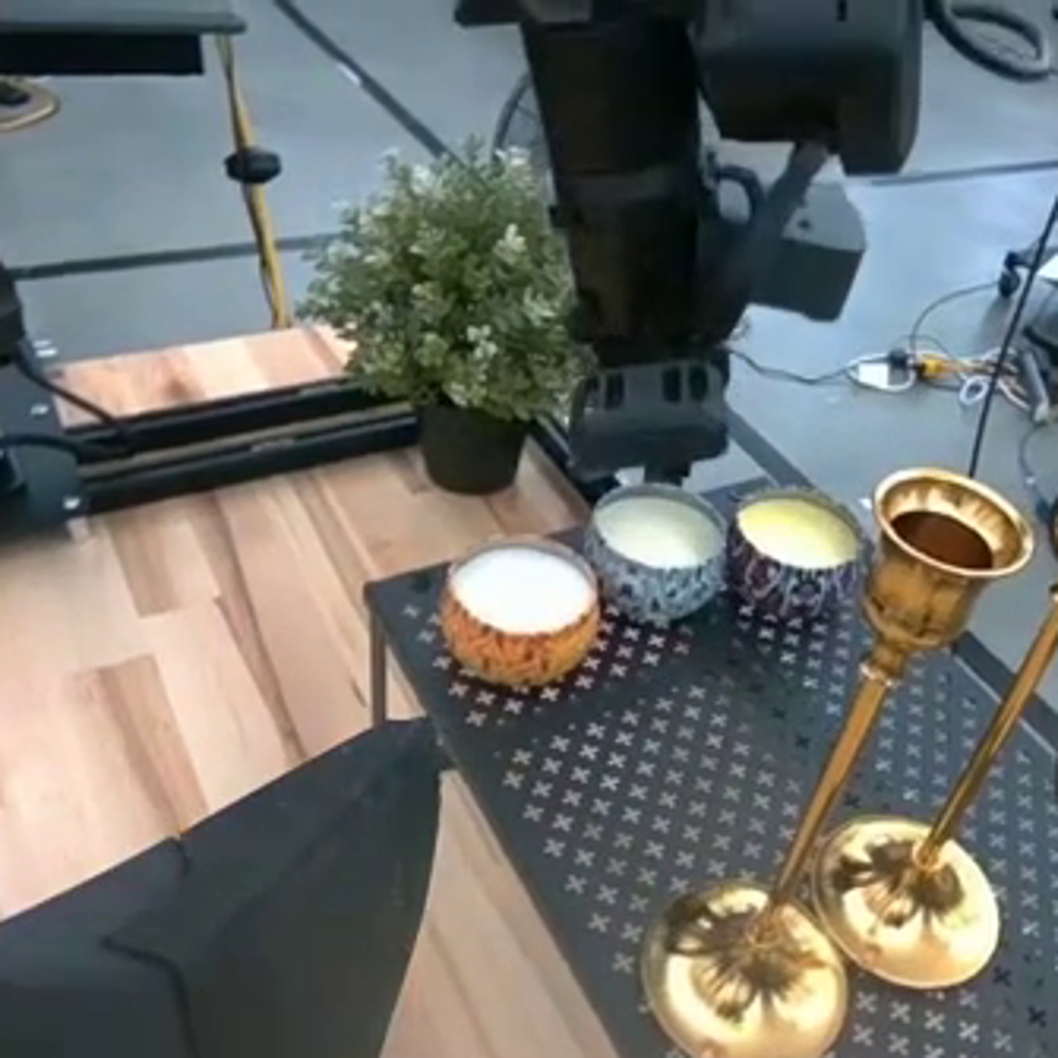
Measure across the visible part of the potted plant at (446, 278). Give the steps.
Real size ≈ 15.7 cm
Edges: (380, 194), (552, 412)
Size in the image = √((552 − 380)² + (412 − 194)²) = 278 px
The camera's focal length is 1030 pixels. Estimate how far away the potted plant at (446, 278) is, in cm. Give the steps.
Distance from the camera = focal length × real size / size in the image = 1030 × 15.7 / 278 = 58.2 cm
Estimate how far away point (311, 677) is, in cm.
57.2
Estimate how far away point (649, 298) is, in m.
0.381
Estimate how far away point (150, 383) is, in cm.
75.0
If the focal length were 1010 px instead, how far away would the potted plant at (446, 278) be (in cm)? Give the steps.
Distance from the camera = focal length × real size / size in the image = 1010 × 15.7 / 278 = 57.0 cm
